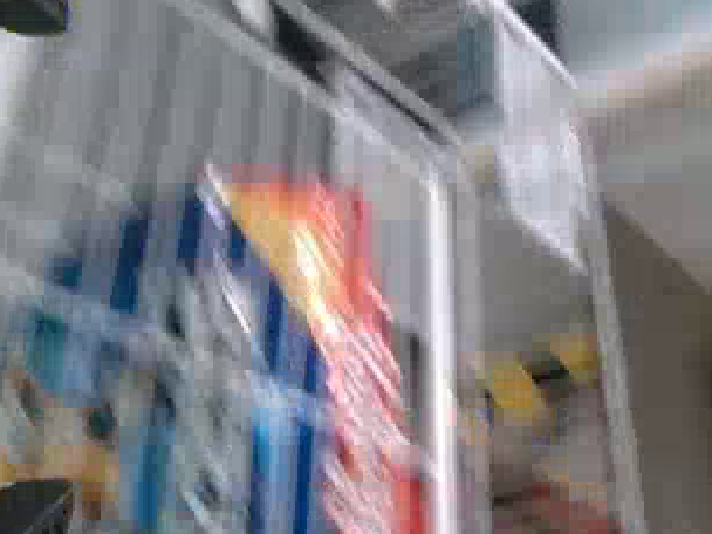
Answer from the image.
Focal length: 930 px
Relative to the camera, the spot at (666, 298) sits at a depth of 1290 millimetres.
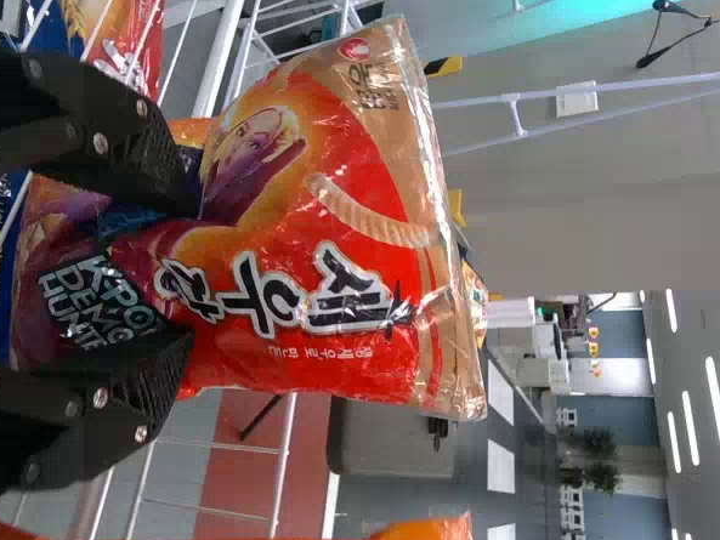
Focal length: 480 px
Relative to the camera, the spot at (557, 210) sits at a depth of 1473 millimetres.
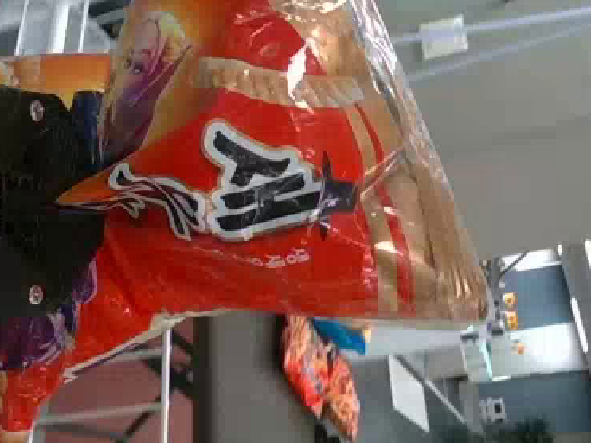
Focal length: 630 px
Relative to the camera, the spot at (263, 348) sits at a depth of 1153 millimetres.
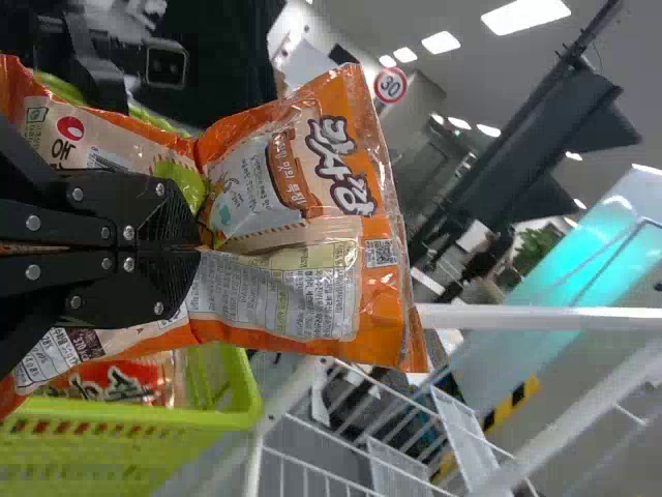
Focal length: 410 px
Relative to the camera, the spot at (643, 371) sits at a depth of 354 millimetres.
